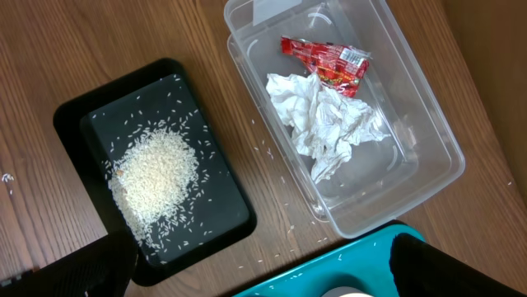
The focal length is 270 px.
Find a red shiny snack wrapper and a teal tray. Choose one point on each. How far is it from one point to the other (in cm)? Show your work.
Red shiny snack wrapper: at (339, 63), depth ≈ 38.7 cm
Teal tray: at (354, 266), depth ≈ 41.7 cm
Offset in the image plane ≈ 31.0 cm
Depth offset = 41.7 - 38.7 = 3.0 cm
Straight-line distance = sqrt(offset in the image plane^2 + depth offset^2) = sqrt(31.0^2 + 3.0^2) = 31.1 cm
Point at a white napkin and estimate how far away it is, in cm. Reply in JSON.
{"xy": [330, 118], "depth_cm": 38.1}
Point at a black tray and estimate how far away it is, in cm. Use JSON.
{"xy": [222, 210], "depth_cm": 40.3}
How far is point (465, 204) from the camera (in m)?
0.441
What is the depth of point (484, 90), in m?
0.441
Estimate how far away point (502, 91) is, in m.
0.410
